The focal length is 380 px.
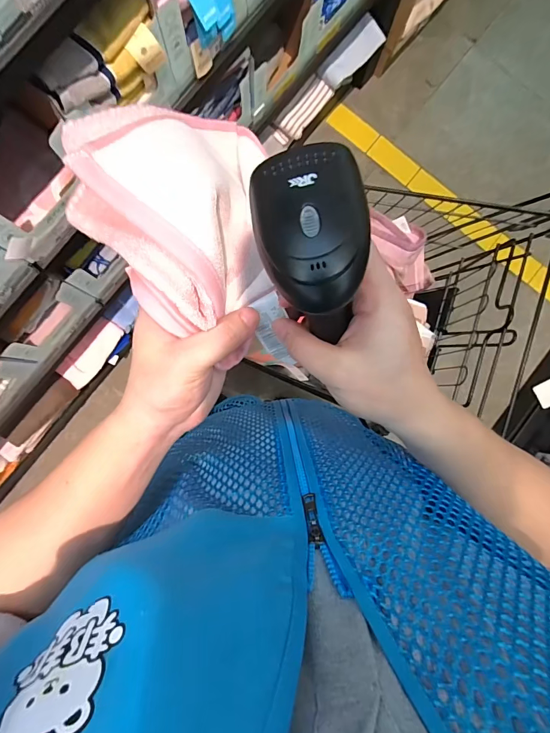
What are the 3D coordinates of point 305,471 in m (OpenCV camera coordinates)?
(0.024, 0.084, 0.302)

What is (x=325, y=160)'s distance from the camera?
0.681ft

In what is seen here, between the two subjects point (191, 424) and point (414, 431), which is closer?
point (414, 431)

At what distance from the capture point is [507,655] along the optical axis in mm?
169

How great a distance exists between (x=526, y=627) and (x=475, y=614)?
23 millimetres

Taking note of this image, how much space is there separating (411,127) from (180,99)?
3.248 ft

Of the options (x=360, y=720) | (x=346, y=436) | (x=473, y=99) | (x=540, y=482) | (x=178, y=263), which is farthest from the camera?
(x=473, y=99)

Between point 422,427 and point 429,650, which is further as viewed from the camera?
point 422,427

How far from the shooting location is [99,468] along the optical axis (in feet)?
0.938

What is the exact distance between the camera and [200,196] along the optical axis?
0.246m

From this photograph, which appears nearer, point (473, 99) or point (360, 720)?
point (360, 720)

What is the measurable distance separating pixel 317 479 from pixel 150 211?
22.4 cm

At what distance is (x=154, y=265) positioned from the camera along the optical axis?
241 mm

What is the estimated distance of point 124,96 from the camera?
1.871 ft

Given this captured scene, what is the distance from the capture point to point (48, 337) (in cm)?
83.4

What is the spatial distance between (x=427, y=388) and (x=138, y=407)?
0.665ft

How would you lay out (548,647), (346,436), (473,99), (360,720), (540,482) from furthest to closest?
1. (473,99)
2. (346,436)
3. (540,482)
4. (548,647)
5. (360,720)

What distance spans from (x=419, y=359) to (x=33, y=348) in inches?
33.01

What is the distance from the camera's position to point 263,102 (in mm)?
889

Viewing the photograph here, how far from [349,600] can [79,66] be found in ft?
2.178

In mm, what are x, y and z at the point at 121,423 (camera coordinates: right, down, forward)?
(-113, 42, 280)

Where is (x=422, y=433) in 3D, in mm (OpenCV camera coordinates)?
(100, 46, 256)

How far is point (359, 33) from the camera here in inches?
42.15
